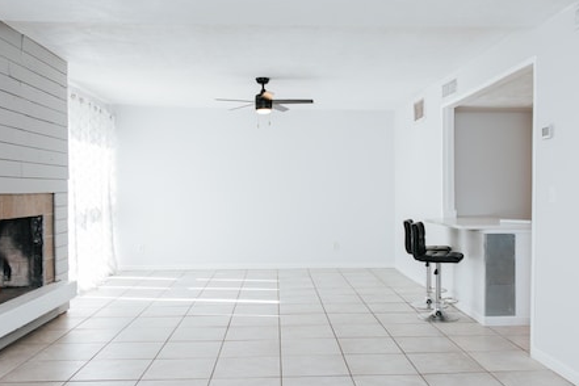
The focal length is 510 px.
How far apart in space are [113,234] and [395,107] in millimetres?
4981

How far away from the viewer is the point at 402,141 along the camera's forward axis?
322 inches

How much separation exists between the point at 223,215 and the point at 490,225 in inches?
185

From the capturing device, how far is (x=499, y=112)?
6995 mm

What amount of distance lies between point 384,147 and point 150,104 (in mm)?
3915

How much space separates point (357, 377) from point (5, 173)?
10.6ft

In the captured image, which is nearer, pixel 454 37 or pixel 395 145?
pixel 454 37

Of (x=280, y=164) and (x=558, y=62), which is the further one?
(x=280, y=164)

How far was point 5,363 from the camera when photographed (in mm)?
3999

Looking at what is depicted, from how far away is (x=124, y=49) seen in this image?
503 cm

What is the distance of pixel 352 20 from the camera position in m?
3.70

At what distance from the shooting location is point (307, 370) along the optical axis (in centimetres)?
372

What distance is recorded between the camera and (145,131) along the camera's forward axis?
843 cm

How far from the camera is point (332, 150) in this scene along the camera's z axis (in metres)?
8.68

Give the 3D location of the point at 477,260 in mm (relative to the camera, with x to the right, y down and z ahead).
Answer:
(1917, 691, 5193)

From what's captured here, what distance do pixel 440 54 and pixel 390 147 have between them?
3691 mm

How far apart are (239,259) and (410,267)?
2.80 meters

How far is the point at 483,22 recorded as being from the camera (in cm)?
377

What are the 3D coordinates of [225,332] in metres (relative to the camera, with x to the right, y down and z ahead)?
(-0.59, 1.29, 4.75)

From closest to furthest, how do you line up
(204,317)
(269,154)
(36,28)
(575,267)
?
(575,267) → (36,28) → (204,317) → (269,154)

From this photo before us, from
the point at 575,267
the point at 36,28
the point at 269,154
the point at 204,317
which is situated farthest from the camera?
the point at 269,154

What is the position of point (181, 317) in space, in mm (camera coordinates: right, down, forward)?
(-1123, 1298, 5378)
